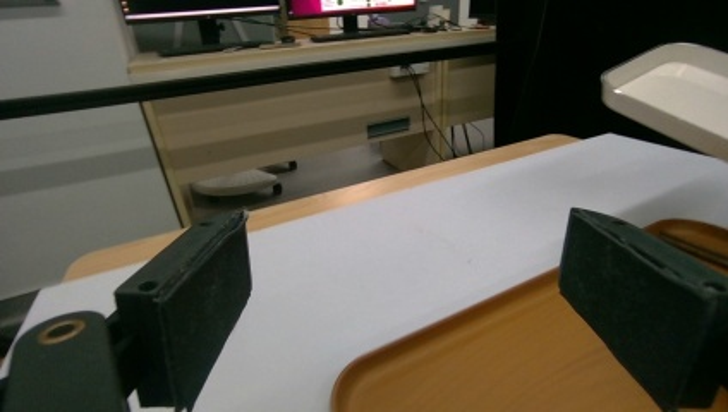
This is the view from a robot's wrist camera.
[request] distance the plate at (670,88) and the tray at (517,361)
Report lengths in centimeters. A rough figure will do. Number only.
[reply] 31
[request] Can you tell how far the tray at (517,361) is from the camera? Report lengths in centimeters. A rough figure will do. Number only.
[reply] 24
[request] Relative to the camera, is the plate at (670,88) farther off than the spot at pixel (19,179)? Answer yes or no.
[reply] No
[request] For the spot at pixel (507,234) and the spot at pixel (378,294), which is farther from the camera?
[reply] spot at pixel (507,234)
[request] Out of the spot at pixel (426,266) and the spot at pixel (227,383), which one is the farther away?
[reply] spot at pixel (426,266)
[request] need distance the spot at pixel (19,179) to the spot at pixel (507,234)
Report lengths in centimeters. A rough figure will do. Number only.
[reply] 136
[request] Quick one: depth of the spot at pixel (60,256)? Report lengths in centimeters. A rough figure will do. Number only.
[reply] 121
